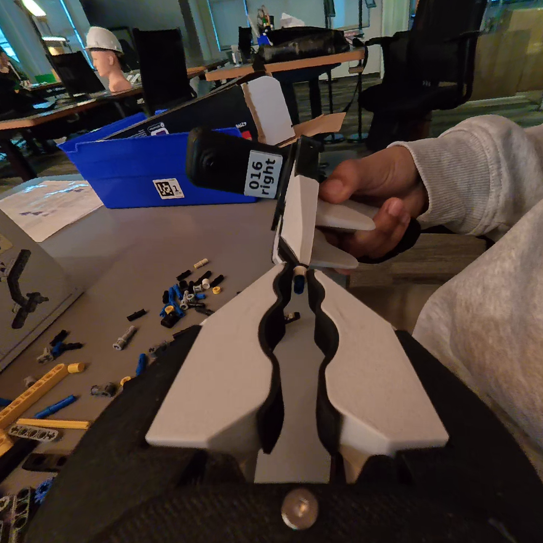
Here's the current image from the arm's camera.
Input: Find the distance between the grey table @ x=145, y=246 and the grey sleeve @ x=494, y=171. Use meters. A rough figure will do. Number only.
Output: 0.39
Input: So how far away from us is the yellow beam @ x=7, y=412 in this picture (meters)? A rough figure will do. Number only.
Output: 0.23
Input: distance from camera to the blue bin @ x=129, y=171 (meters)? A rough figure will do. Number only.
Output: 0.49
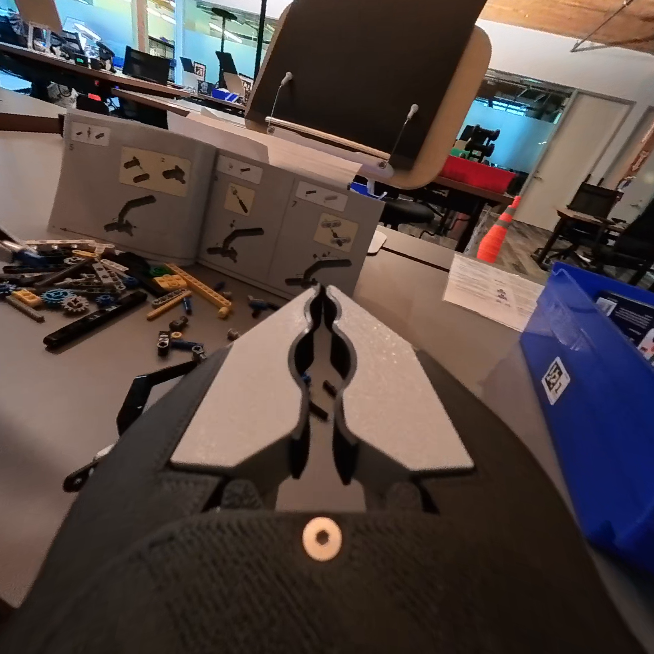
Input: Find the distance between the pin @ x=27, y=255 and the long black beam @ x=93, y=320. Use meters. A rough figure will do. Number only.
Output: 0.12
Input: So how far away from us is the blue bin @ x=605, y=410 in this picture (meters)? A rough figure will do. Number only.
Output: 0.22
Input: distance from camera to the long black beam @ x=93, y=320 (meters)? A rough figure will do. Number only.
Output: 0.24
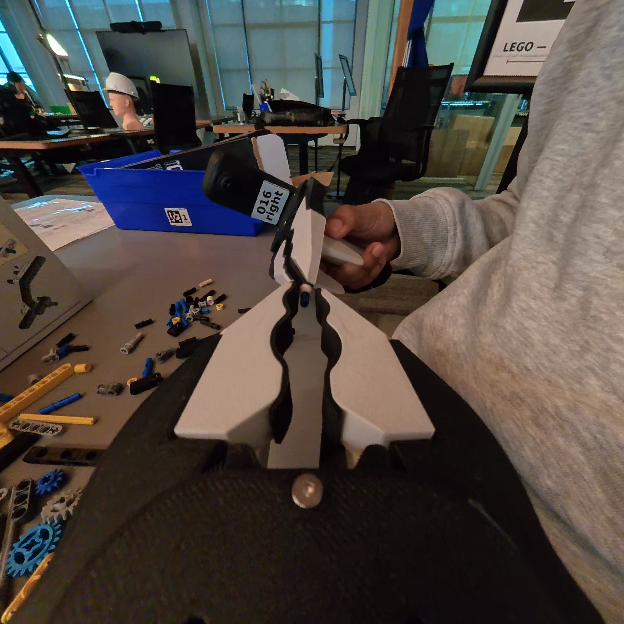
Input: Find the distance between the spot at pixel x=574, y=330 and the grey table @ x=141, y=256. Use meters. A rough figure will do. Number only.
Output: 0.48
Input: So how far away from us is the grey table @ x=141, y=256 in this picture (meters)? A rough figure will do. Number only.
Output: 0.39
Input: distance from camera to the spot at pixel x=550, y=253 (meters)? A rough figure will do. Number only.
Output: 0.16
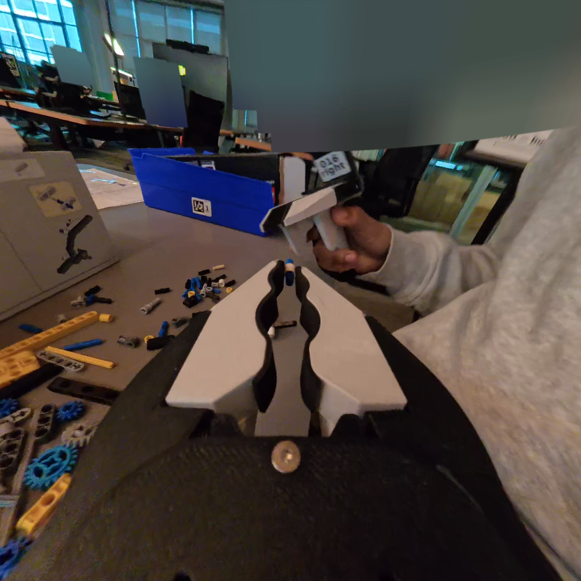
Input: Find the distance between the blue bin @ x=201, y=188 and the propped instruction sheet @ x=53, y=220. Use meters. A rough figure will do. Number only.
Output: 0.25
Input: So how far away from us is the grey table @ x=157, y=245 in this picture (meters)? A rough figure will do. Number only.
Output: 0.38
Input: distance from camera to the spot at pixel x=556, y=559 (meters)? A rough figure will do. Number only.
Output: 0.11
